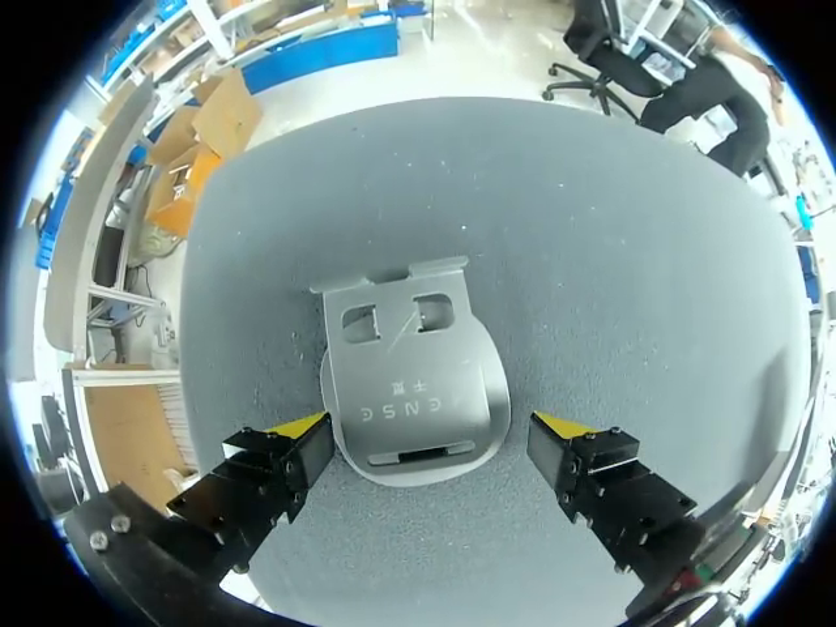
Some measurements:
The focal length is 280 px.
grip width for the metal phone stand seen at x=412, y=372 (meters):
0.086
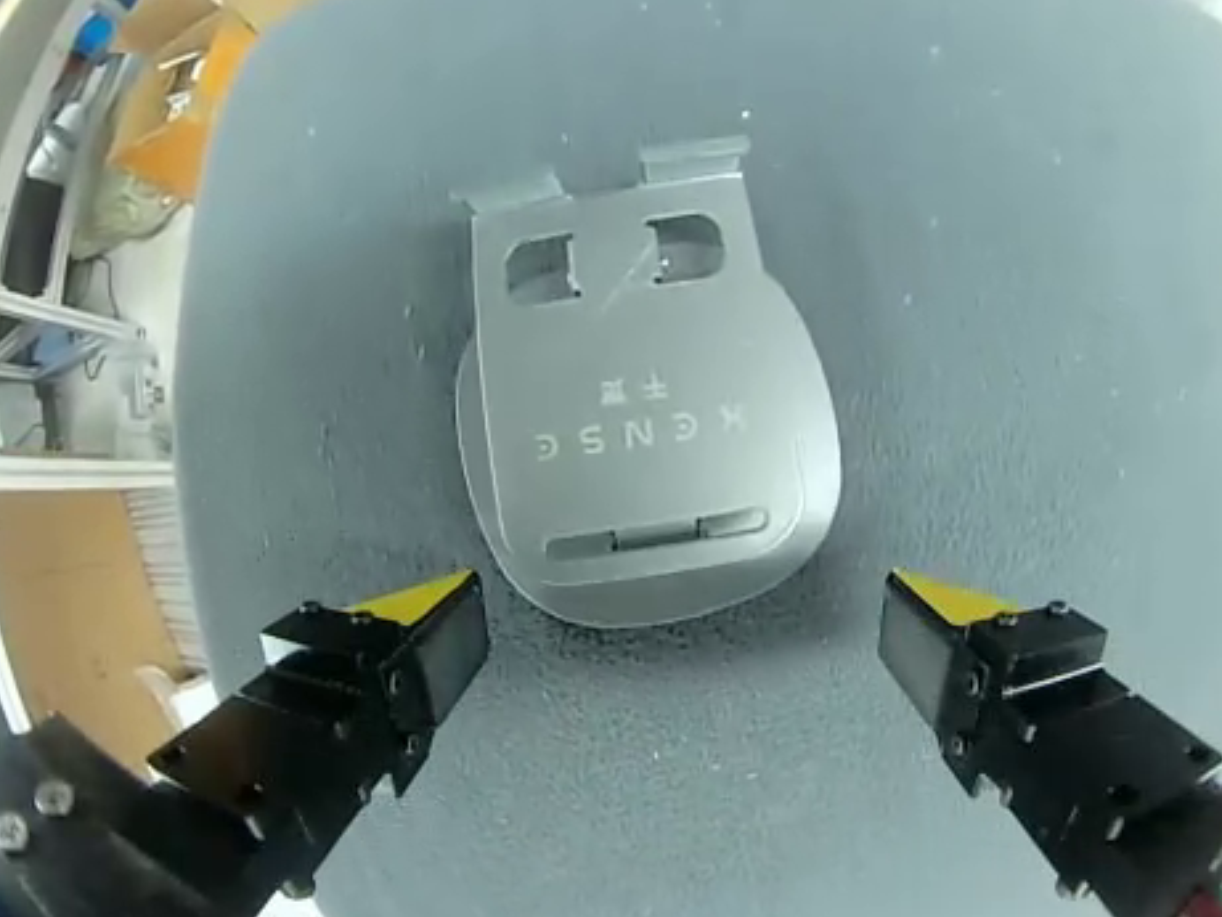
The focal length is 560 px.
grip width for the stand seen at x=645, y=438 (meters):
0.088
